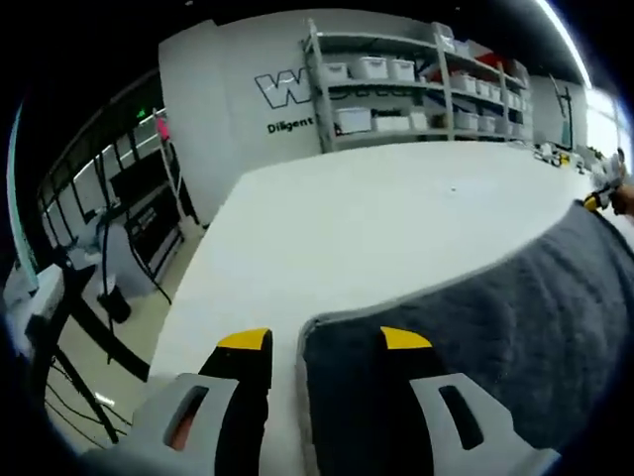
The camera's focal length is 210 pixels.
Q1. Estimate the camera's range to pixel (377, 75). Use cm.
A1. roughly 151.0 centimeters

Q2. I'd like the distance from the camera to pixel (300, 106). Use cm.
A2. roughly 208.3 centimeters

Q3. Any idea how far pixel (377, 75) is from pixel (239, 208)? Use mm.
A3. roughly 1947 millimeters

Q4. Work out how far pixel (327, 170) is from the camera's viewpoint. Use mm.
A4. roughly 594 millimeters

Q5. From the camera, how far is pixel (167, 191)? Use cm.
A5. roughly 180.1 centimeters

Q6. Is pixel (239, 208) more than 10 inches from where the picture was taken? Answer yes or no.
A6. yes

